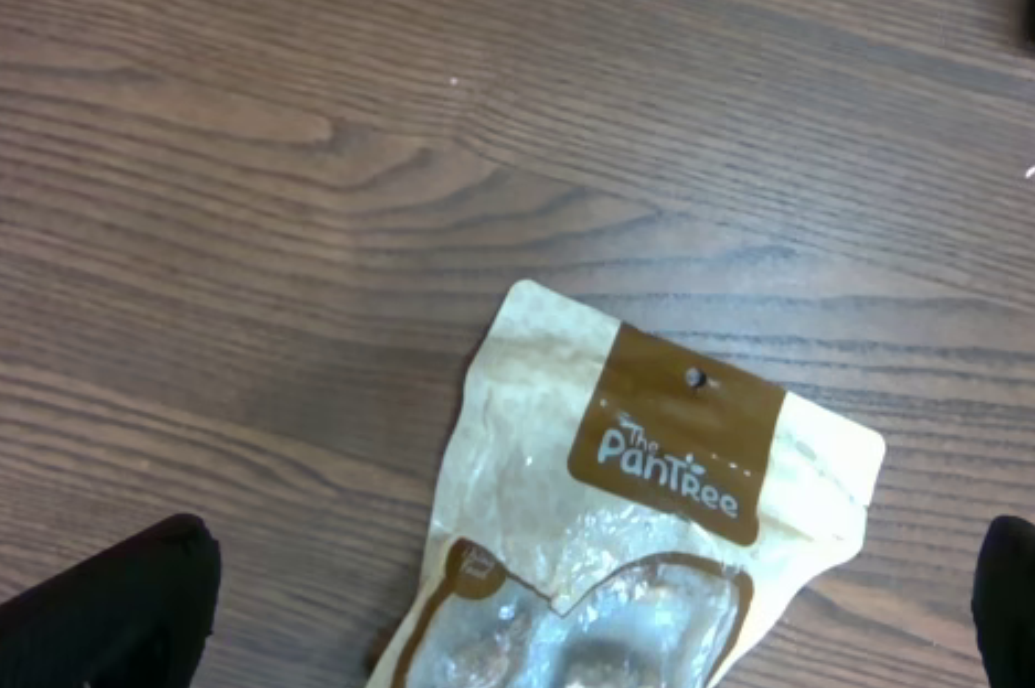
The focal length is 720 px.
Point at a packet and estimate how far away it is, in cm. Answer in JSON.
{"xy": [656, 488], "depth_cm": 26.7}
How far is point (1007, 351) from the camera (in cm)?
28.6
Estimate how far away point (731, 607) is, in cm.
26.2
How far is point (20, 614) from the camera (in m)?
0.064
